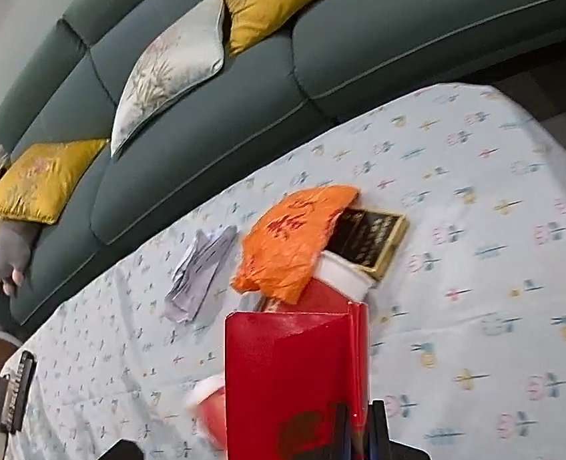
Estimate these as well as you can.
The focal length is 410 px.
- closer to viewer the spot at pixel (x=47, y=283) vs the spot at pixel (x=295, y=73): the spot at pixel (x=295, y=73)
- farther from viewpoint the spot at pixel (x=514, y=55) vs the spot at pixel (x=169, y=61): the spot at pixel (x=169, y=61)
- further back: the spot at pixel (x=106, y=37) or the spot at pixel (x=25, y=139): the spot at pixel (x=25, y=139)
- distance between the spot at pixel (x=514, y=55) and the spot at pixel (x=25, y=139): 187.1 cm
